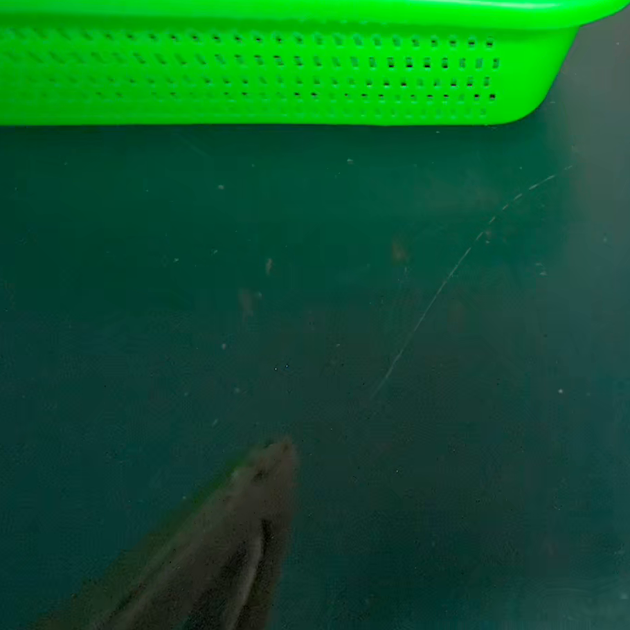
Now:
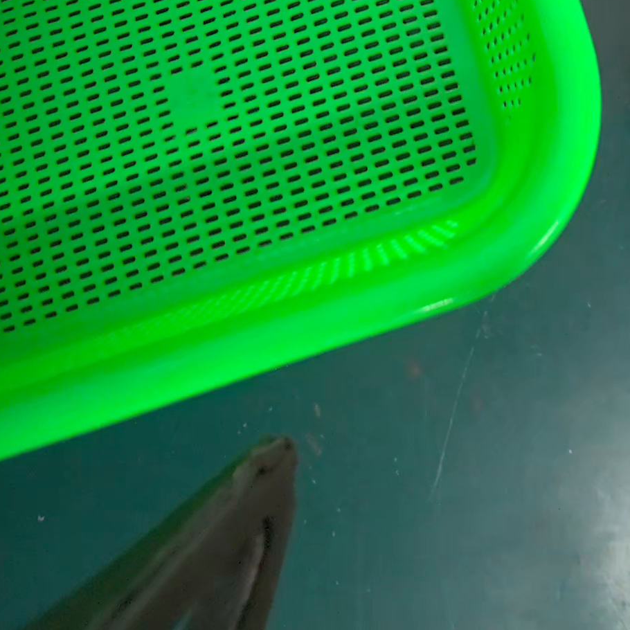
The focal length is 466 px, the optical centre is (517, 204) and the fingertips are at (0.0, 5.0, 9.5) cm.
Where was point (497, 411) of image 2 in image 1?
[479, 320]
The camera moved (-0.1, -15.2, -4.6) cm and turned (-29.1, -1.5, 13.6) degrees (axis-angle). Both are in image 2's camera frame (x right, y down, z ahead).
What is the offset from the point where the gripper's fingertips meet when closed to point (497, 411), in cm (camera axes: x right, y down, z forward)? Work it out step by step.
Same point in image 1: (479, 320)
Lens distortion: small
Without the rotation = (479, 320) rotated by (29.1, 1.5, -13.6) degrees = (491, 85)
Parallax in y = 85 − 411 = -326 px
Pixels from centre = 85 − 204 = -119 px
Depth = (focal length × move down − pixels from centre × move ahead) ÷ parallax = (466 × (-15.2) − (-119) × (-4.6)) ÷ (-326) = (-7083.2 − 547.4) ÷ (-326) = -7630.6 ÷ (-326) = 23.4 cm
Right of the camera ≈ -1.0 cm
Down from the camera ≈ 9.7 cm
From the fingertips = (right, down, depth) − fingertips = (-1.0, 9.7, 23.4) − (0.0, 5.0, 9.5) = (-1.0, 4.7, 13.9) cm
Would the fingertips close on that exact spot? no
